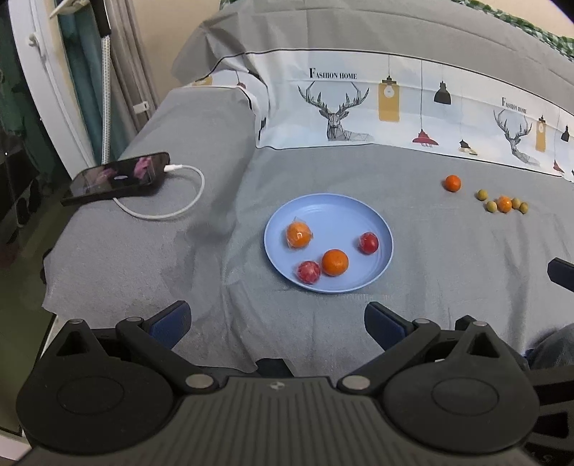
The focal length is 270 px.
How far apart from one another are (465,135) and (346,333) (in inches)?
27.28

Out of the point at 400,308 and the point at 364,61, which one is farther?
the point at 364,61

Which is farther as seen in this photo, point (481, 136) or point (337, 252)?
point (481, 136)

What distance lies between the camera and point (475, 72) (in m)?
0.504

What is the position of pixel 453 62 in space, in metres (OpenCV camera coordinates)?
(0.493, -0.500, 0.507)

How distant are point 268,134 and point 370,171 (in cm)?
28.2

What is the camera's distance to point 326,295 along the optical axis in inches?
14.05

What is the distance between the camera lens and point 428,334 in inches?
3.20

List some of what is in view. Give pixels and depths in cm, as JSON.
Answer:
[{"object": "plate", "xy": [380, 229], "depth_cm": 41.0}, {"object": "small yellow-green fruits", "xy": [490, 206], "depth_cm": 43.2}]

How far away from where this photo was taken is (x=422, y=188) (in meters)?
0.498

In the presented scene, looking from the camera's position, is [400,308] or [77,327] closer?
[77,327]

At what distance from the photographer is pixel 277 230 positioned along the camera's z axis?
42.8cm

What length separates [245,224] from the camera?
17.98 inches

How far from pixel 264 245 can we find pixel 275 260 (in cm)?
2.7

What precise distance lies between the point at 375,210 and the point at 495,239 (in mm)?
258

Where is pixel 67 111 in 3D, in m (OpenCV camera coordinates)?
(-0.782, -0.471, 0.658)

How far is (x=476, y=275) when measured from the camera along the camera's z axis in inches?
13.69

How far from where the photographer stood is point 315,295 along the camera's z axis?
14.13 inches
